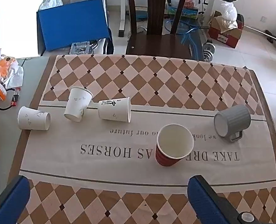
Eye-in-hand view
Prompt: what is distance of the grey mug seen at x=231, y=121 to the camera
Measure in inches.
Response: Around 20.7 inches.

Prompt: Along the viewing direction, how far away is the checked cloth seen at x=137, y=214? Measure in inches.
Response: Its depth is about 17.5 inches.

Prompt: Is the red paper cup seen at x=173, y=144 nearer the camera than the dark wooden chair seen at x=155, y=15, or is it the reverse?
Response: The red paper cup, by the look of it.

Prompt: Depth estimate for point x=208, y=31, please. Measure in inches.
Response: It's roughly 84.3 inches from the lens.

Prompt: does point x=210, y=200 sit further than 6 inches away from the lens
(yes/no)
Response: No

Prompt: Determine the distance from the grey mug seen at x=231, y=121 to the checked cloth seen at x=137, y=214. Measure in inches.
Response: Somewhere around 14.7 inches.

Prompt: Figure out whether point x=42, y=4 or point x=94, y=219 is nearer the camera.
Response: Point x=94, y=219 is closest.

